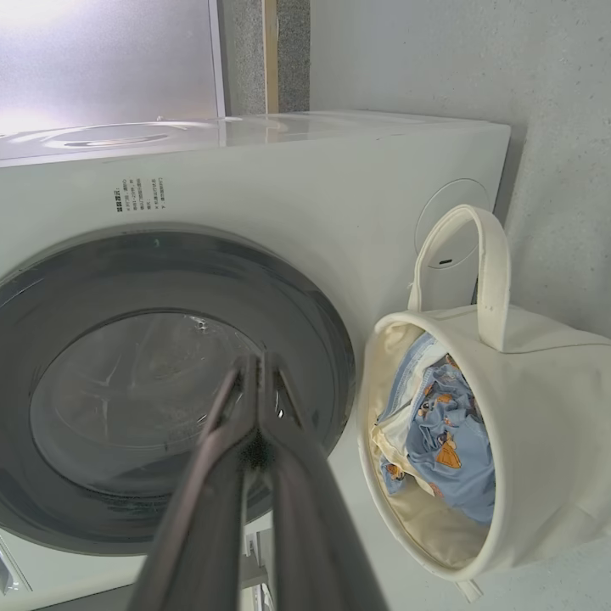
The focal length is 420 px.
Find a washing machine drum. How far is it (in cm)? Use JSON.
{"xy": [90, 353], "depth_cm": 47.5}
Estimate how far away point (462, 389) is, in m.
0.453
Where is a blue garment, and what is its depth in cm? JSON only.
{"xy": [449, 448], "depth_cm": 41.7}
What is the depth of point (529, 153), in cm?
49.6
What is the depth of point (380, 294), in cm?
52.5
